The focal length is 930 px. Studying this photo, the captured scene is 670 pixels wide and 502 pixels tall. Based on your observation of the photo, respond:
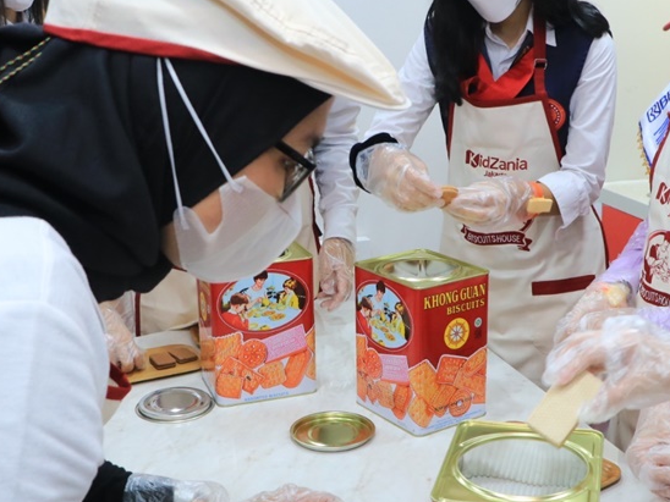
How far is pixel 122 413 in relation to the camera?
159 cm

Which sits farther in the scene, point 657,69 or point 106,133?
point 657,69

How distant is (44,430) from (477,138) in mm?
1760

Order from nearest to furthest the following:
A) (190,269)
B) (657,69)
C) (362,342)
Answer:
1. (190,269)
2. (362,342)
3. (657,69)

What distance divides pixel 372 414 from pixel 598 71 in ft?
3.60

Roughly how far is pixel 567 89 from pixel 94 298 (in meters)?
1.58

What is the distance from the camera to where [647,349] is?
978 mm

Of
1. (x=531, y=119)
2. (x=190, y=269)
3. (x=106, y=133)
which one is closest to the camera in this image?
(x=106, y=133)

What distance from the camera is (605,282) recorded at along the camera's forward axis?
172 centimetres

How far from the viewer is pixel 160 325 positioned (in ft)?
6.48

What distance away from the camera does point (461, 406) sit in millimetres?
1489

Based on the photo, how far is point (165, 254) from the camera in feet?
3.34

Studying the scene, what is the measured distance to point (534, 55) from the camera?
2.21m

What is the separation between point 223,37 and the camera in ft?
2.83

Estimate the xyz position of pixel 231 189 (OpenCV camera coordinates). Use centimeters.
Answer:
(-10, -6, 95)

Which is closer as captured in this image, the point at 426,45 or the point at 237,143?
the point at 237,143

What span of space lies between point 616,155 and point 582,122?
1714 millimetres

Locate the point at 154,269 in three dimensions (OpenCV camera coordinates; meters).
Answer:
(-0.20, 0.02, 1.02)

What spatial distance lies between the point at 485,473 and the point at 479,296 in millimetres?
442

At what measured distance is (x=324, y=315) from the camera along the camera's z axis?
205 centimetres

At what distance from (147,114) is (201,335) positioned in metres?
0.84

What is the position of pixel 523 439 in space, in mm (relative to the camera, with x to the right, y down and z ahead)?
(212, 211, 1037)
